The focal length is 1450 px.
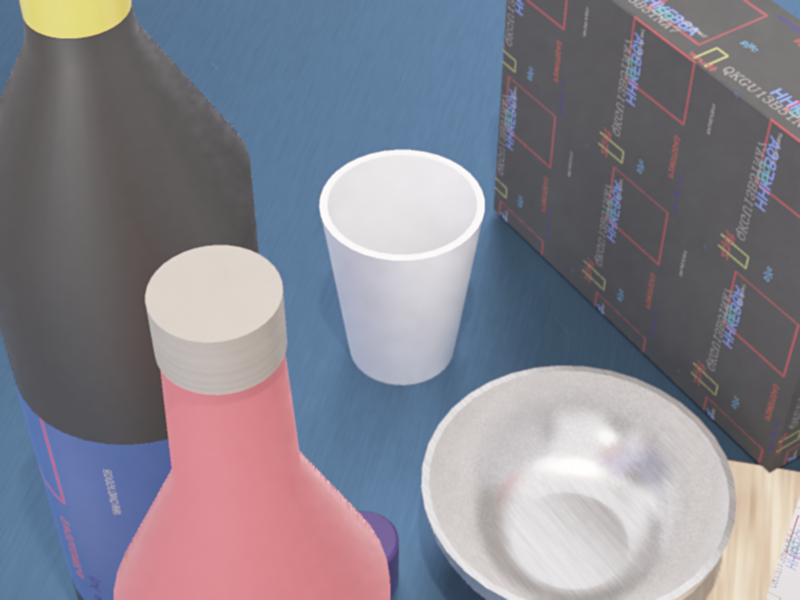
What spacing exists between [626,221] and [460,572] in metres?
0.193

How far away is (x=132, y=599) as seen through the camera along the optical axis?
381 millimetres

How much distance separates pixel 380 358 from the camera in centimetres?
68.3

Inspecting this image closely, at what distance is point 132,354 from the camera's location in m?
0.443

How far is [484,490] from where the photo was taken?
0.638 meters

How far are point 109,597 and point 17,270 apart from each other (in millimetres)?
171

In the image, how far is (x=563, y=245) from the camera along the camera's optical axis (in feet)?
2.405

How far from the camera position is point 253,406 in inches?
12.85

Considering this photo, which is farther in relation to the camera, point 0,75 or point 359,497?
point 0,75

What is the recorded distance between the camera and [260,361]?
1.041 feet

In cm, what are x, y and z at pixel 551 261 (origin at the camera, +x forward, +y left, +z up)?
(75.0, -7.9, 2.0)

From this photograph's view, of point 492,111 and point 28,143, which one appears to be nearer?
point 28,143

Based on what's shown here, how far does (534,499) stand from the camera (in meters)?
0.642

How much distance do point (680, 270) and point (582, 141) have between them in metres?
0.078

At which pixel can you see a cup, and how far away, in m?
[402, 290], 0.639 m

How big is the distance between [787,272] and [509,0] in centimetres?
19.4

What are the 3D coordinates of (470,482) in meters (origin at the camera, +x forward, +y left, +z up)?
(0.635, -0.031, -0.080)

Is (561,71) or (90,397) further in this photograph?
(561,71)
